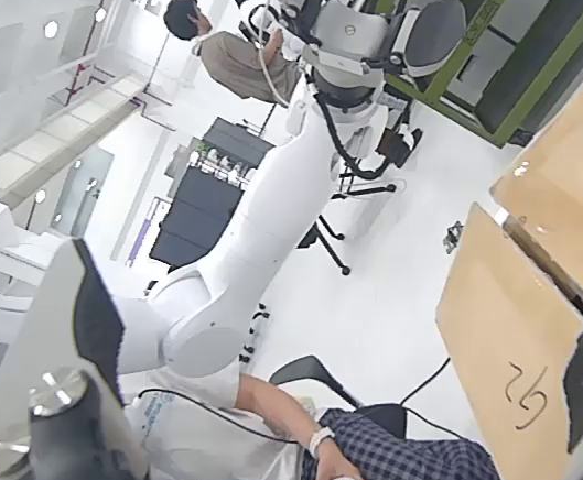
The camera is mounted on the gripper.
> what depth is pixel x=294, y=202 at
Answer in millimeters. Use a full sentence.
The camera's distance to pixel x=294, y=202 comes out to 550 mm.
> At what distance from the camera does pixel x=77, y=324 appear in millimeters? Use a full sentence.
The camera is separated from pixel x=77, y=324 by 101 mm.
> Let me know the depth of pixel x=81, y=357. Answer in millimeters. Use a full sentence.
The z-distance from the camera to pixel x=81, y=357 is 96 mm.
> Quick sanity check: pixel x=368, y=238 more than 1000 mm out from the camera? (yes/no)
Yes.
> What's the depth to pixel x=367, y=250 in millimeters? Use a full sentence.
Looking through the camera, pixel x=367, y=250 is about 2929 mm away.
> camera to pixel x=428, y=248 distance pls
Answer in millimeters. Use a full sentence.
From where the picture was taken, pixel x=428, y=248 is about 2318 mm away.
> Along the viewing direction, how far away is pixel x=81, y=359 in millimeters? Use a full sentence.
Pixel x=81, y=359 is at a depth of 93 mm.
